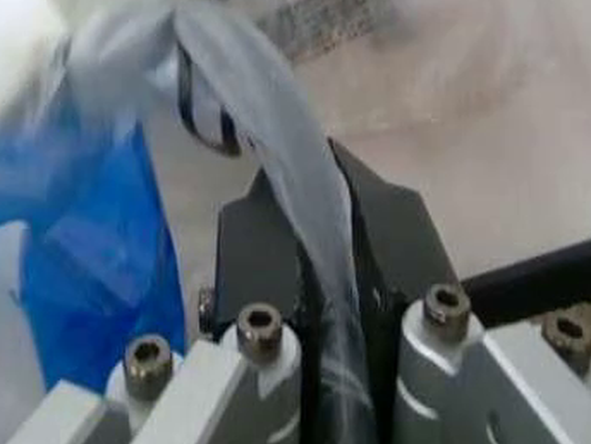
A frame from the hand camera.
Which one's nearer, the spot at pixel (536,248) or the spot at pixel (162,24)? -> The spot at pixel (162,24).
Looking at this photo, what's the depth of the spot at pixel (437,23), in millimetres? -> 345 millimetres.
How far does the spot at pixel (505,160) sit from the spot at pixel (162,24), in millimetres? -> 374 millimetres.
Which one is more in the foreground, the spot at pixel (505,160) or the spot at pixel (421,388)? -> The spot at pixel (421,388).
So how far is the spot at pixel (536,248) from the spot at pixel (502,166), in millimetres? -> 76 millimetres.
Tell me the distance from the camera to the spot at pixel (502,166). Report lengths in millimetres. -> 463 millimetres.
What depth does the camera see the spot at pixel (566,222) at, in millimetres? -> 482 millimetres.
